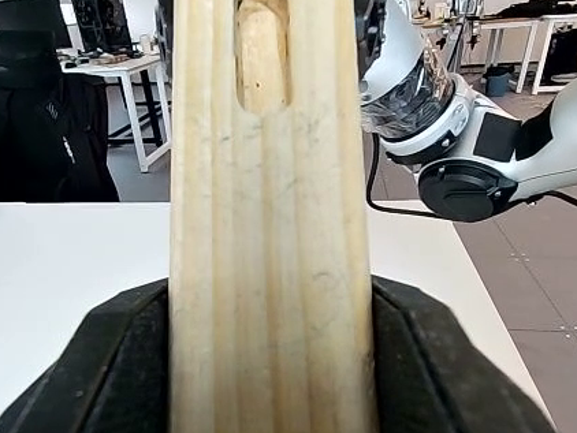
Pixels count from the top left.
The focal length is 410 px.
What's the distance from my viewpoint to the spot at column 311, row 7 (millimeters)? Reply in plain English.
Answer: Along the camera's viewing axis, the spot at column 311, row 7 is 95 mm out.
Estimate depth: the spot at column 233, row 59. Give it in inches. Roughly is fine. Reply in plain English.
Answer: The spot at column 233, row 59 sits 4 in from the camera.
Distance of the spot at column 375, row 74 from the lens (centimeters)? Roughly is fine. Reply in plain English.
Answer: The range from the camera to the spot at column 375, row 74 is 28 cm.
